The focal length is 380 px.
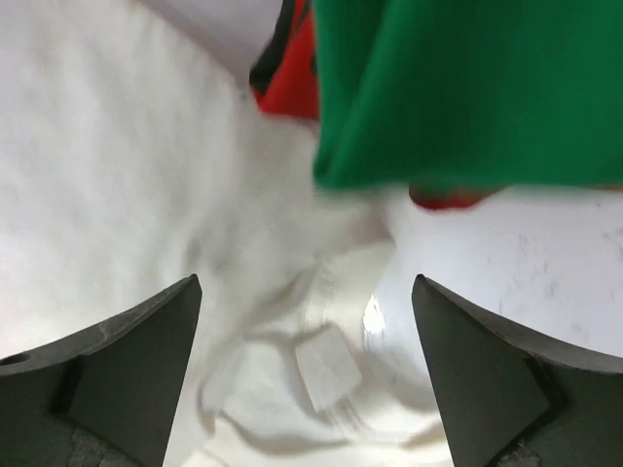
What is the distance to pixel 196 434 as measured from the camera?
199 mm

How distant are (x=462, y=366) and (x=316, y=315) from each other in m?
0.09

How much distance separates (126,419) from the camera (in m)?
0.09

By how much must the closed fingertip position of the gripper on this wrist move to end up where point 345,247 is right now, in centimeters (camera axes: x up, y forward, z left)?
(1.5, 2.6, -1.8)

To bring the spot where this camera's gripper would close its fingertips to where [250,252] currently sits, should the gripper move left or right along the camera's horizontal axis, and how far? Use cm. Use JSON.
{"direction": "left", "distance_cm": 2.5}

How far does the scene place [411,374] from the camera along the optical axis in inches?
7.96

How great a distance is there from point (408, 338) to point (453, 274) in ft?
0.13

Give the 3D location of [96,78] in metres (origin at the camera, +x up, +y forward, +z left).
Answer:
(0.059, 0.142, 0.081)

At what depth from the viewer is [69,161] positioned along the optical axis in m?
0.15

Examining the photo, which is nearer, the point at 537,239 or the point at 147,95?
the point at 147,95

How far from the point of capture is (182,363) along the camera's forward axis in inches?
5.12

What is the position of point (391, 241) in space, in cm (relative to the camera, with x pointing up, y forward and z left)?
(-0.3, 17.6, -3.8)

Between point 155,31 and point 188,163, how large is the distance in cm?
5.0

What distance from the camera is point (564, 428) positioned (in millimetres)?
62

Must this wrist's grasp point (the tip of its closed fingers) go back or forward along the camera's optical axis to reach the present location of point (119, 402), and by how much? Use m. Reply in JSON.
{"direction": "back", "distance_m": 0.061}

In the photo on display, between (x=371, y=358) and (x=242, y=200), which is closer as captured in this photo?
(x=242, y=200)

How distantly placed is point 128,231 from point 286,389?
0.11m

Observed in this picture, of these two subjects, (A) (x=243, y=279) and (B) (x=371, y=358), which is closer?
(A) (x=243, y=279)

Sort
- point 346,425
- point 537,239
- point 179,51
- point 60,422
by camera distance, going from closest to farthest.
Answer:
point 60,422 → point 179,51 → point 537,239 → point 346,425

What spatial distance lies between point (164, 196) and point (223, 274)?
0.04 m

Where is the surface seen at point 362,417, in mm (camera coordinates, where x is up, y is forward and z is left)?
(-101, 208, -29)

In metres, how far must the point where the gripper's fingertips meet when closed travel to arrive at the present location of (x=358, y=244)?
0.04

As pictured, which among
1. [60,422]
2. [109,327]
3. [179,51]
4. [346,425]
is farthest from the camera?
[346,425]

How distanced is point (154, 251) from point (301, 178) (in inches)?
2.82

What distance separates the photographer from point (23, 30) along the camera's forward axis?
13.5 centimetres

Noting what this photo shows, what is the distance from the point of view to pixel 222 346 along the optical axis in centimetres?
18.4

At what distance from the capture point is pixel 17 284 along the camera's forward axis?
0.16 meters
